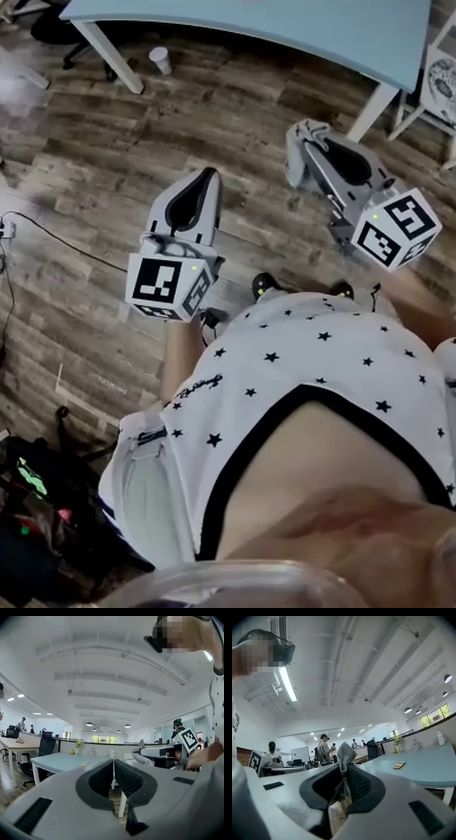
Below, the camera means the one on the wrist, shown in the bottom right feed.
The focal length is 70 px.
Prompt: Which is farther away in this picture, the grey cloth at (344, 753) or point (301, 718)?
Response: point (301, 718)

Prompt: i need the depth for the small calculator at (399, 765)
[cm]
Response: 47.9

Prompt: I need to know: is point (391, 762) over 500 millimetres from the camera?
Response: yes

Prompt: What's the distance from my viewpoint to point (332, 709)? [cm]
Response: 319.3

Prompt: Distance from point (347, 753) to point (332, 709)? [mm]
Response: 3288

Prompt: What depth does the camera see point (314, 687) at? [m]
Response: 2.133

